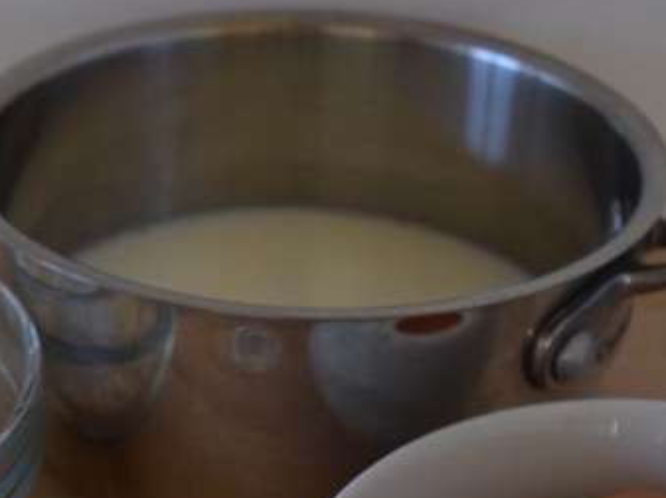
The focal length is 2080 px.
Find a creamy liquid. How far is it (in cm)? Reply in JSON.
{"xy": [301, 259], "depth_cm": 51.6}
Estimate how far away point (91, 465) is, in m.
0.479
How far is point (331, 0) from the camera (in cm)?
52.5
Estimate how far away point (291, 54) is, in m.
0.521
